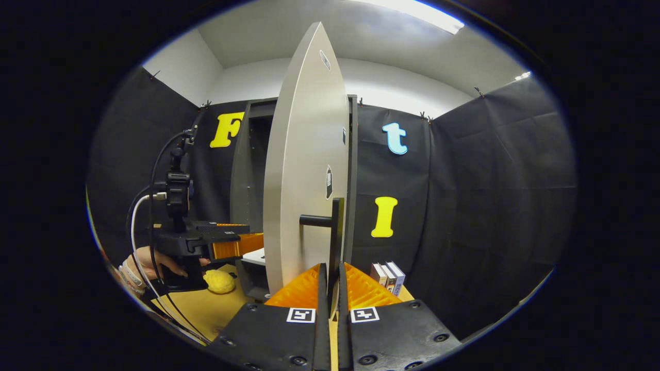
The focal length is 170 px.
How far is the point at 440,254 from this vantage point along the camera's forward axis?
71.9 cm

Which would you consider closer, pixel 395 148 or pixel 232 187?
pixel 232 187

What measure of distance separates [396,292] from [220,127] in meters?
1.380

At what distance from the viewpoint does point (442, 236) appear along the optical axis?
29.08 inches

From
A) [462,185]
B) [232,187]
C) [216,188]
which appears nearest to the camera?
[232,187]

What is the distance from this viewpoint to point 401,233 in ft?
2.874

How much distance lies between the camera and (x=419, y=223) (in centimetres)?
87.5

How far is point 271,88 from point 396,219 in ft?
4.385

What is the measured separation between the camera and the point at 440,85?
1.224 meters

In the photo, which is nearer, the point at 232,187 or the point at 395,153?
the point at 232,187

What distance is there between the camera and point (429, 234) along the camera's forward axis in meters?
0.832

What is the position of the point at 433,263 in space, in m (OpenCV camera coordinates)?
(0.600, 0.493, 0.738)

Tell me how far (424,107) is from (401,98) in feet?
0.663

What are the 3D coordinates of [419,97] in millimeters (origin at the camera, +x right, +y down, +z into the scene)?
(781, -922, 1095)

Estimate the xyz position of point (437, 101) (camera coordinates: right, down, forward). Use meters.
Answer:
(1.017, -0.953, 1.123)

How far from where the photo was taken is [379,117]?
3.040 feet

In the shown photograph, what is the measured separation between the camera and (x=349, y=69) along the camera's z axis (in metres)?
1.107

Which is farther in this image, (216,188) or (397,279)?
(216,188)

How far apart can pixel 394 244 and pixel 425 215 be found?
0.909 feet

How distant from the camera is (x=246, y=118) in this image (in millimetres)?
466

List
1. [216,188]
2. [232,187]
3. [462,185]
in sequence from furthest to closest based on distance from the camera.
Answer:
1. [216,188]
2. [462,185]
3. [232,187]

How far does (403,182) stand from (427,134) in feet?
1.397

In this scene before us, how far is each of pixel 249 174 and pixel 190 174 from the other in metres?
0.690
